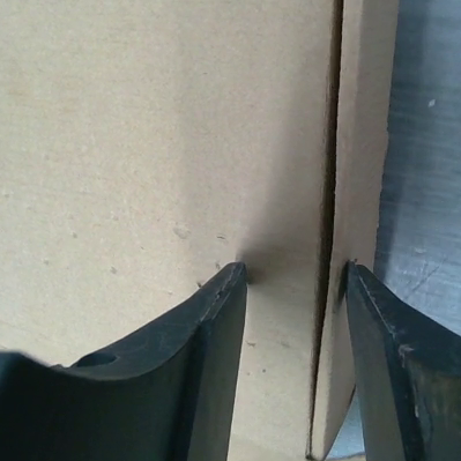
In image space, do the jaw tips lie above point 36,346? yes
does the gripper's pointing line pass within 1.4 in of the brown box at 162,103 no
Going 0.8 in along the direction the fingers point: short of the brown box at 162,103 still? yes
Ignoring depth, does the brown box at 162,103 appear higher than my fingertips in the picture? yes
